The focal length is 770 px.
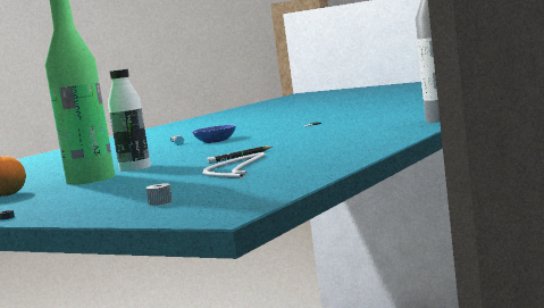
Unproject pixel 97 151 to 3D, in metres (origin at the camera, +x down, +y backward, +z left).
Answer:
(-0.003, -1.195, 0.269)

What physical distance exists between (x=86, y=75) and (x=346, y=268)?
1759 millimetres

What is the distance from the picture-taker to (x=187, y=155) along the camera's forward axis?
1.376m

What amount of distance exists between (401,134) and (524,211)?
1.763 ft

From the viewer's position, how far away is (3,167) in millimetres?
1151

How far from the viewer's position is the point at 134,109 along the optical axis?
126.4 cm

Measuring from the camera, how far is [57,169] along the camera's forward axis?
1419mm

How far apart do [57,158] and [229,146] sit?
16.29 inches

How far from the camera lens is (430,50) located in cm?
134.1

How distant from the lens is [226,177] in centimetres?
106.0

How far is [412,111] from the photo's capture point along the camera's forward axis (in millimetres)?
1591

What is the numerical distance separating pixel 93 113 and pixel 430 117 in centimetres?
58.7

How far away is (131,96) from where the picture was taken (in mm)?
1262

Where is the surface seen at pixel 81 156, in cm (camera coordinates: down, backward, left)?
(0.4, -118.7, 29.1)

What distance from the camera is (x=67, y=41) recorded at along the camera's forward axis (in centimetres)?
117.8

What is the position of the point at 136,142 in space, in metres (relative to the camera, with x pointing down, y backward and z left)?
(-0.018, -1.268, 0.221)
